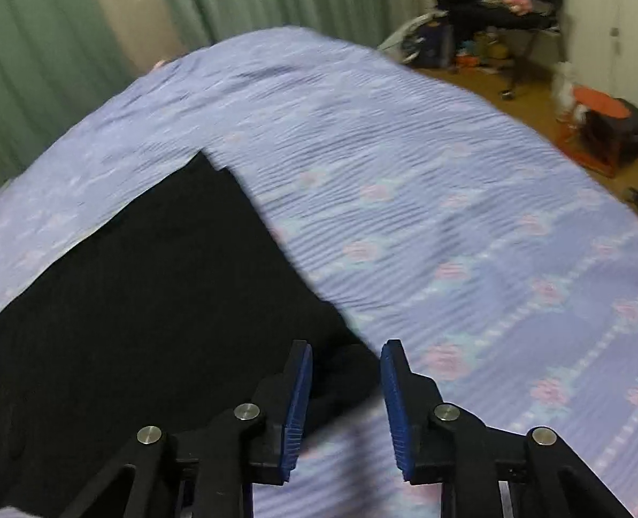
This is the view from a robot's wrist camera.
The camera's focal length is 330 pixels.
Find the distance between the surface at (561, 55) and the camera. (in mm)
1153 mm

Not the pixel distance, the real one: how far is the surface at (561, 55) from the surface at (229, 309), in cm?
198 cm

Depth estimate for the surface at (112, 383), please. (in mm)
181 mm

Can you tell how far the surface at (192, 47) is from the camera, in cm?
156 cm

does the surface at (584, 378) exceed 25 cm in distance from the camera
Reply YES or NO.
NO

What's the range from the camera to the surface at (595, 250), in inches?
7 in

